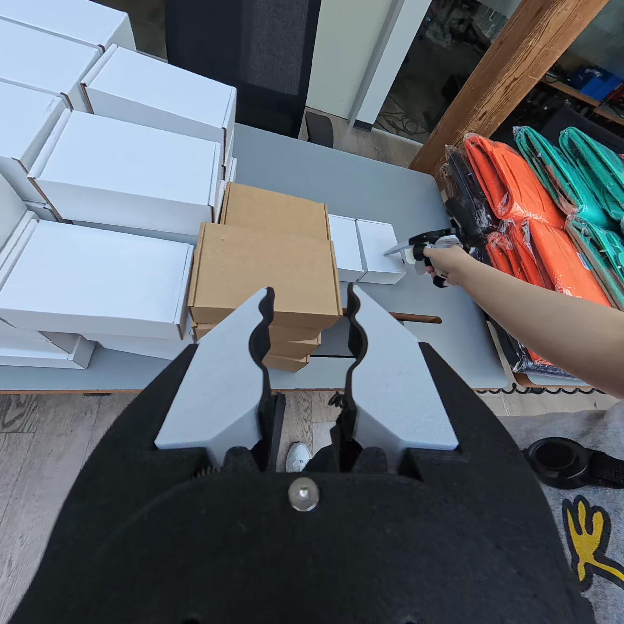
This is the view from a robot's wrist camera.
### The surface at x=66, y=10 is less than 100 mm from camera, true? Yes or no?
no

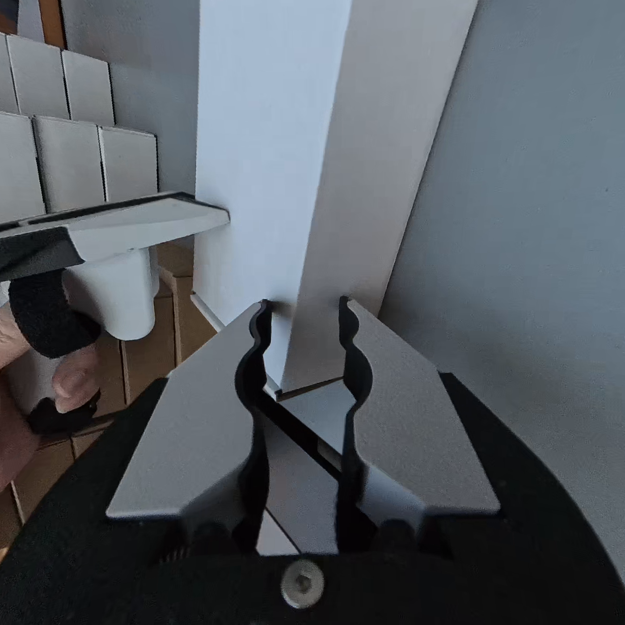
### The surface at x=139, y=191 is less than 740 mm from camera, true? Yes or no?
yes

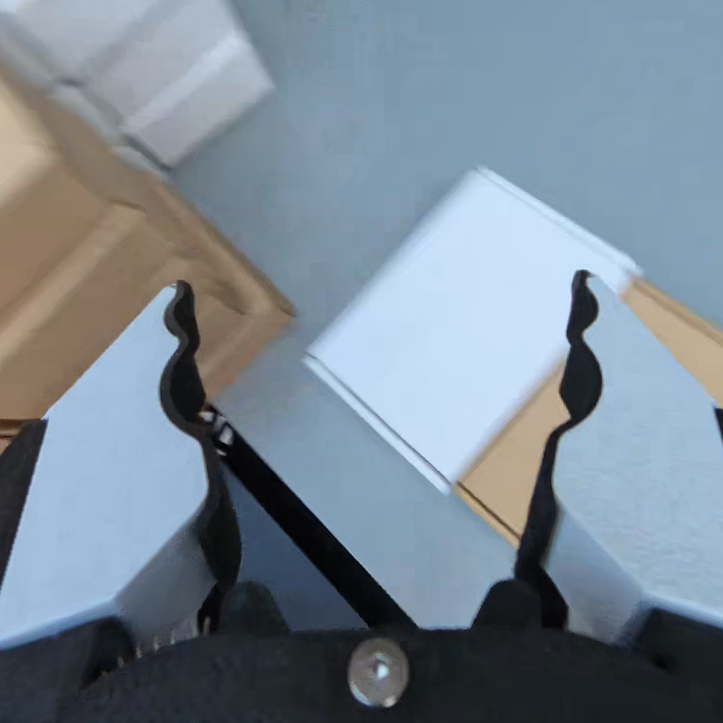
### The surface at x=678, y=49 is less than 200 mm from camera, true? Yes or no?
no

